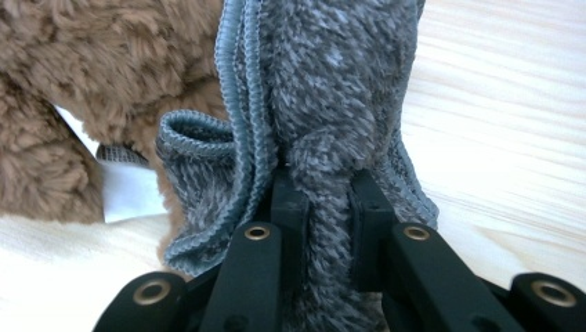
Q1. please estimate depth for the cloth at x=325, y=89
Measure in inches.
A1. 3.1 in.

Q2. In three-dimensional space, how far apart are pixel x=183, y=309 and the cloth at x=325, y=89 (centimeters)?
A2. 6.1 cm.

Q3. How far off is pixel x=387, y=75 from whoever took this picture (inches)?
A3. 3.3 in.

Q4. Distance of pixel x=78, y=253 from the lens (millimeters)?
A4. 156 mm.

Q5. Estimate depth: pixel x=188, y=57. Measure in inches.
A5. 4.8 in.

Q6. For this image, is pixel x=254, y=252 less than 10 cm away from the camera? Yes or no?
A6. Yes.

